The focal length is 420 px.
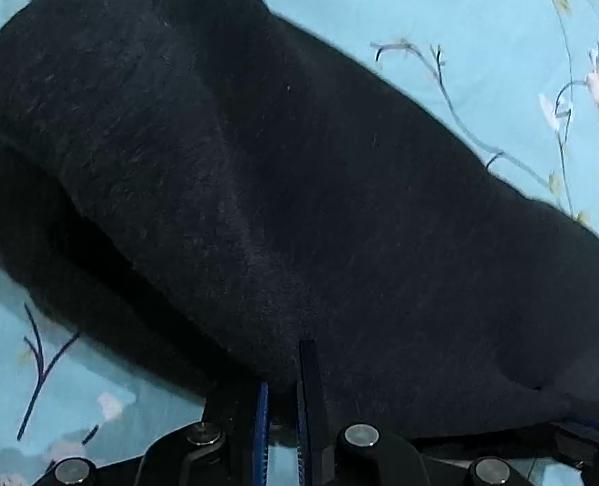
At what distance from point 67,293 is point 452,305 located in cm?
18.2

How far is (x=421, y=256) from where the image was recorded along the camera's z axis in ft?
0.688

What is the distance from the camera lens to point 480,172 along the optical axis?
237 mm

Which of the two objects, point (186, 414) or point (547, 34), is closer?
point (186, 414)

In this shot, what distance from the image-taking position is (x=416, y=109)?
0.737 feet

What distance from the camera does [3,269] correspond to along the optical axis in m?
0.133

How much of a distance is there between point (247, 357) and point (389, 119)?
6.14 inches

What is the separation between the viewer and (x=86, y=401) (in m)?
0.139

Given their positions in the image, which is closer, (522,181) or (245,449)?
(245,449)

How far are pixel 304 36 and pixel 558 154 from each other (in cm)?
22.1

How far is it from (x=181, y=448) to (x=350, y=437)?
0.032m

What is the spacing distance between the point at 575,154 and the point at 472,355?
0.675ft

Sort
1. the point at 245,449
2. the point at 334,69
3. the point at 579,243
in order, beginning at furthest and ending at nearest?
the point at 579,243 → the point at 334,69 → the point at 245,449

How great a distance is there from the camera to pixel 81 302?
137 millimetres

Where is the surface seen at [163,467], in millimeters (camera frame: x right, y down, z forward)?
(-24, 40, 64)

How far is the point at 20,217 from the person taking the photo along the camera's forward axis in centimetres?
12.9

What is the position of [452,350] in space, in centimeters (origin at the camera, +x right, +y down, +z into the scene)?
(7.9, 5.6, 20.4)

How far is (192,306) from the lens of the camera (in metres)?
0.113

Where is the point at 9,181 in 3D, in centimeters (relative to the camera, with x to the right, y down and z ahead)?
(-10.7, -2.3, 12.9)

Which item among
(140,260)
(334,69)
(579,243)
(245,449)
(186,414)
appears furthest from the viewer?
(579,243)

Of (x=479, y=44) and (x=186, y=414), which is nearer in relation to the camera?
(x=186, y=414)

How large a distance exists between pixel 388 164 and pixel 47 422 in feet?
0.644

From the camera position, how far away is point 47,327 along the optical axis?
0.454ft
